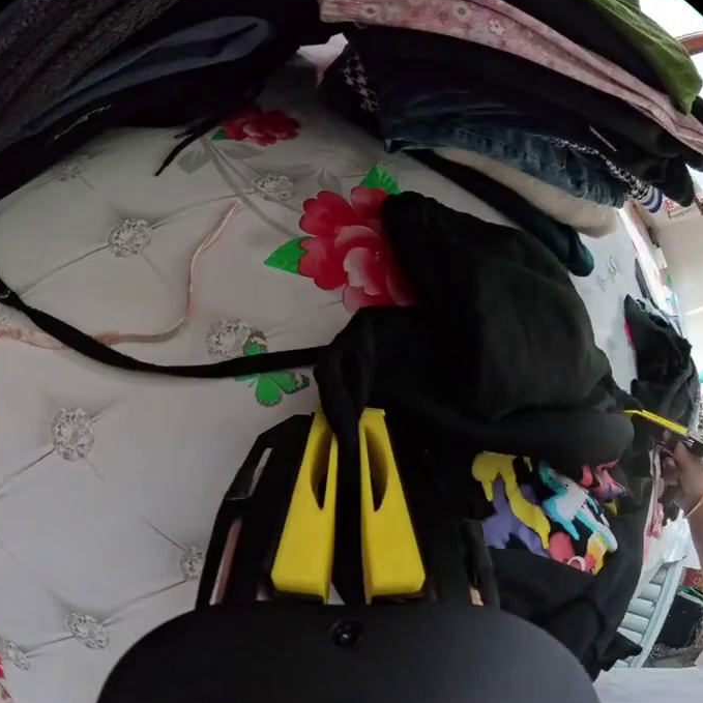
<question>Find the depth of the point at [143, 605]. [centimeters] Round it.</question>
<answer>12</answer>
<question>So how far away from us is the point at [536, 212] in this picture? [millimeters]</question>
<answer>366</answer>
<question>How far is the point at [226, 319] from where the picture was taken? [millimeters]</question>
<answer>203</answer>
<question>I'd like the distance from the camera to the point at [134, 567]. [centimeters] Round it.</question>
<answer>13</answer>
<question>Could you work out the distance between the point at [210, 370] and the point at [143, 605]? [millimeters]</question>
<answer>185</answer>
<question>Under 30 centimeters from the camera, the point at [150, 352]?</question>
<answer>yes</answer>
